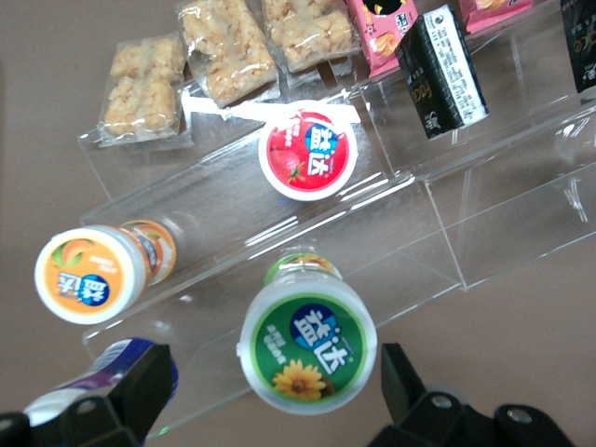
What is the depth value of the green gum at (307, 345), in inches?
~5.5 in
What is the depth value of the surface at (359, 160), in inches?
~14.2 in
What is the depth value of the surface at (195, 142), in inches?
~14.0 in
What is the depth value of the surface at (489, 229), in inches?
~14.6 in
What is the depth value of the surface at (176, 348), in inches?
~9.3 in
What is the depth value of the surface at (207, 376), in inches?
~9.3 in
